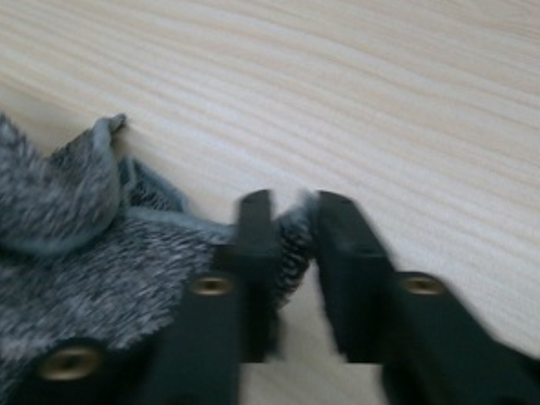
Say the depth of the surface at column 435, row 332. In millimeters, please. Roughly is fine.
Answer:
59
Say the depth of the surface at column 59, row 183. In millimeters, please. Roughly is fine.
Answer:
135
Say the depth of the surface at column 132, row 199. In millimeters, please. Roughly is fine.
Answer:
156
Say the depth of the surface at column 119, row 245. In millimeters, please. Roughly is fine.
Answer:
133
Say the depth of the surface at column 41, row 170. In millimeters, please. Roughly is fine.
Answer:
130
